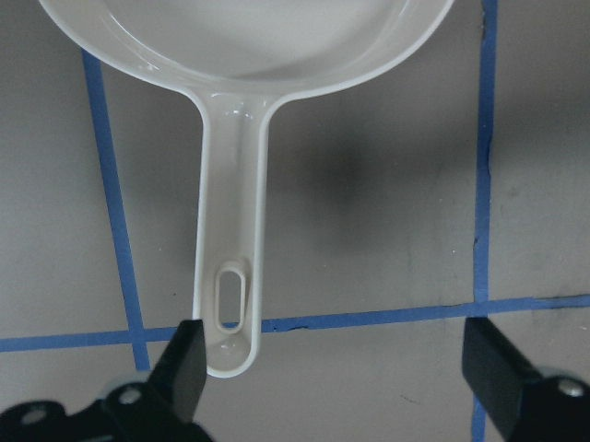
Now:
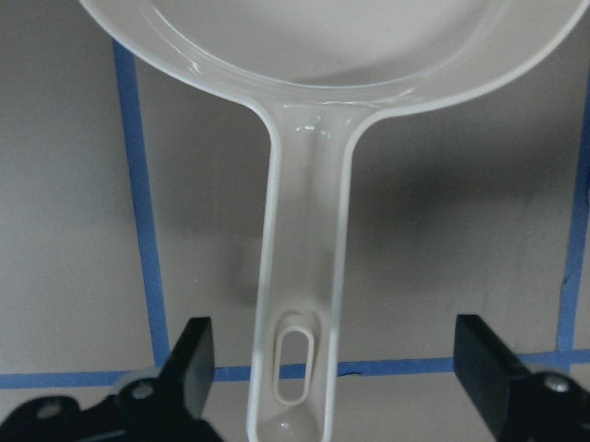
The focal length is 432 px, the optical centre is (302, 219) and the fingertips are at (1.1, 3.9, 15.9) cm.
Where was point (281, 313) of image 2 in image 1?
[218, 260]
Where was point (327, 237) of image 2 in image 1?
[252, 199]
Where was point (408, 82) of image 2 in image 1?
[329, 74]
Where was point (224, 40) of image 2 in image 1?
[174, 45]
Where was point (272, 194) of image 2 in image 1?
[205, 167]
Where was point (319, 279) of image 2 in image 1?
[249, 232]
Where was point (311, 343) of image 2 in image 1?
[242, 281]
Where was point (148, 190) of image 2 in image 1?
[116, 172]
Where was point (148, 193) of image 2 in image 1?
[116, 175]
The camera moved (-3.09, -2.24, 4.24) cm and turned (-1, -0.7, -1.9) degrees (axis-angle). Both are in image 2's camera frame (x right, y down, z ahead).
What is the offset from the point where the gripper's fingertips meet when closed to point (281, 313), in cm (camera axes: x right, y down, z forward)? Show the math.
In image 1: (218, 260)
Lens distortion: small
Without the rotation = (218, 260) rotated by (1, 0.7, 1.9) degrees = (222, 250)
Disparity in y = 250 - 313 = -63 px
Pixels from centre = 250 - 219 = 31 px
Depth = (focal length × move down - pixels from centre × move ahead) / disparity = (432 × (-2.24) - 31 × 4.24) / (-63) = (-967.68 - 131.44) / (-63) = -1099.12 / (-63) = 17.4 cm
Right of the camera = (x - centre x) × depth / focal length = (281 - 302) × 17.4 / 432 = -0.8 cm
Down from the camera = (y - centre y) × depth / focal length = (313 - 219) × 17.4 / 432 = 3.8 cm
From the fingertips = (right, down, depth) - fingertips = (-0.8, 3.8, 17.4) - (1.1, 3.9, 15.9) = (-1.9, -0.1, 1.5) cm
Between the fingers? no
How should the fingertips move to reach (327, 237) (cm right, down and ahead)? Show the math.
In image 1: (252, 199)
Lens distortion: small
Without the rotation = (252, 199) rotated by (1, 0.7, 1.9) degrees = (258, 190)
Disparity in x = 258 - 327 = -69 px
Pixels from centre = 258 - 302 = -44 px
Depth = (focal length × move right - pixels from centre × move ahead) / disparity = (432 × (-3.09) - (-44) × 4.24) / (-69) = (-1334.88 - (-186.56)) / (-69) = -1148.32 / (-69) = 16.6 cm
Right of the camera = (x - centre x) × depth / focal length = (327 - 302) × 16.6 / 432 = 1.0 cm
Down from the camera = (y - centre y) × depth / focal length = (237 - 219) × 16.6 / 432 = 0.7 cm
From the fingertips = (right, down, depth) - fingertips = (1.0, 0.7, 16.6) - (1.1, 3.9, 15.9) = (-0.1, -3.2, 0.7) cm
Between the fingers? no
